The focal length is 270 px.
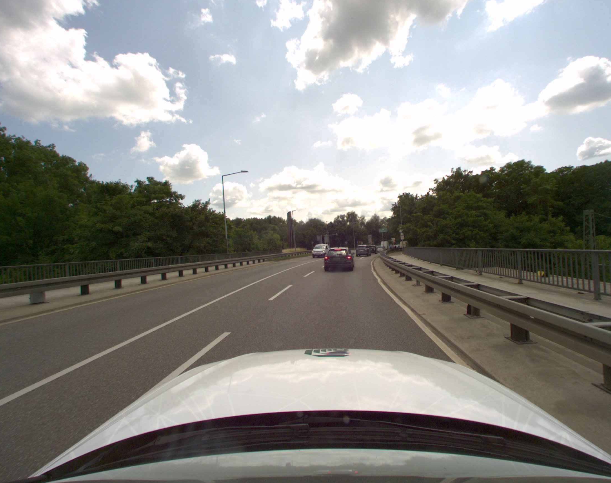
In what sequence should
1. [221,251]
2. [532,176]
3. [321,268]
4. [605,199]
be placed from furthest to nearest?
1. [605,199]
2. [532,176]
3. [221,251]
4. [321,268]

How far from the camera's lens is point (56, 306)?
7536 millimetres

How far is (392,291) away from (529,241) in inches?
1483

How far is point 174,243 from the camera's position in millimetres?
25070

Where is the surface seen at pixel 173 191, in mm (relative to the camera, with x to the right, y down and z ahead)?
(-13529, -5016, 28860)

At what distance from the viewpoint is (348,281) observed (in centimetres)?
1158

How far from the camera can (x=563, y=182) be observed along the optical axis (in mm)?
51511

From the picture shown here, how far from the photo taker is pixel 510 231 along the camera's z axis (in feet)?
123

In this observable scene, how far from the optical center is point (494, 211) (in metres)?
42.0

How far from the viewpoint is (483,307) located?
3.91m

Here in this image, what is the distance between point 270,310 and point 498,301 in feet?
15.5

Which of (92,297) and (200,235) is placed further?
(200,235)

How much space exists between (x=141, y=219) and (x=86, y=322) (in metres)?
20.7

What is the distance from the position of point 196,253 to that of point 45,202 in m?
19.3

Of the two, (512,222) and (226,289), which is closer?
(226,289)

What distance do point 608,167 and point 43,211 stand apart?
84.4 m

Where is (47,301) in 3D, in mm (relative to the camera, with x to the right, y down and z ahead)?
(-7236, 1673, 8049)

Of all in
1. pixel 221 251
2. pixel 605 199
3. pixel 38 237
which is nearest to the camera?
pixel 221 251

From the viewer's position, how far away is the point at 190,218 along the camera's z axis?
89.0 ft

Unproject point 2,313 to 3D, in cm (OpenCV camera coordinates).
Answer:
(-713, 169, 683)

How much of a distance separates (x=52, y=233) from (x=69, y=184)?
88.6 ft

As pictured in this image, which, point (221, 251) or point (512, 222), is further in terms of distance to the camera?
point (512, 222)

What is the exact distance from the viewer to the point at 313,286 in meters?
10.3
